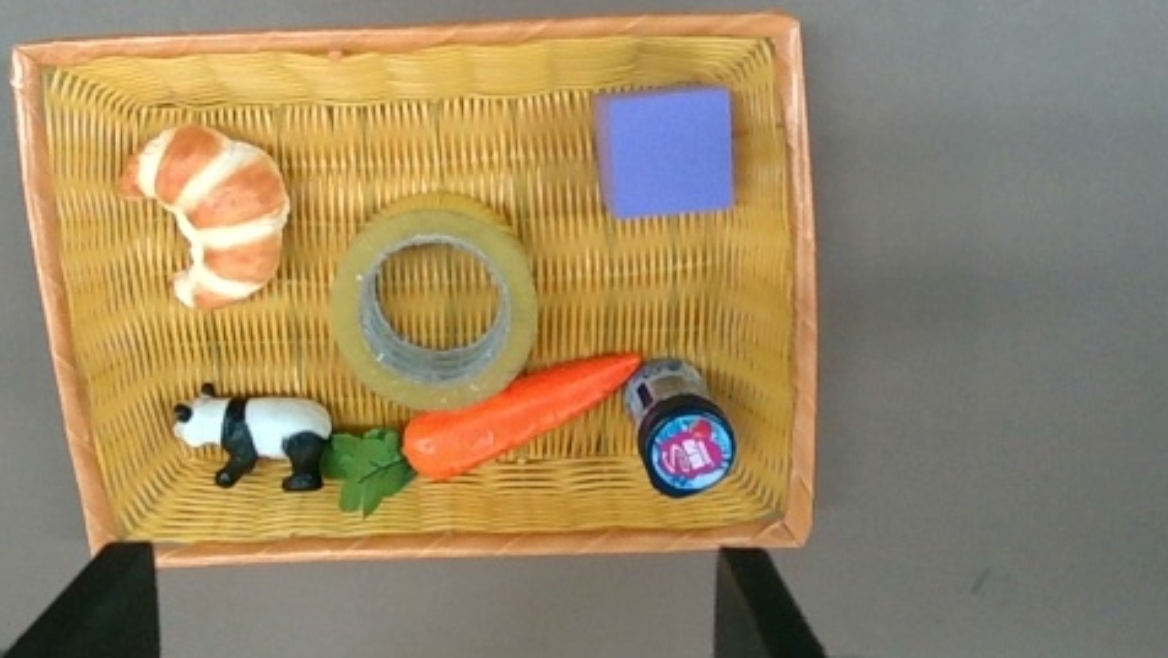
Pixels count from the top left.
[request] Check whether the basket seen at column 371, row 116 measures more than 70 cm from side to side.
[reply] No
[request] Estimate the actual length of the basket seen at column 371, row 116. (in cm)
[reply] 39.8 cm
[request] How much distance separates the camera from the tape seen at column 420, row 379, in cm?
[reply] 51.8 cm
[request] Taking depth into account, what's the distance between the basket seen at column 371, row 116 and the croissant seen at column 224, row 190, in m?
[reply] 0.094 m
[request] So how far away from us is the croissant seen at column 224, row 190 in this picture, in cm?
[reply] 49.5 cm
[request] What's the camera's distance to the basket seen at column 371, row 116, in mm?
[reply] 538 mm
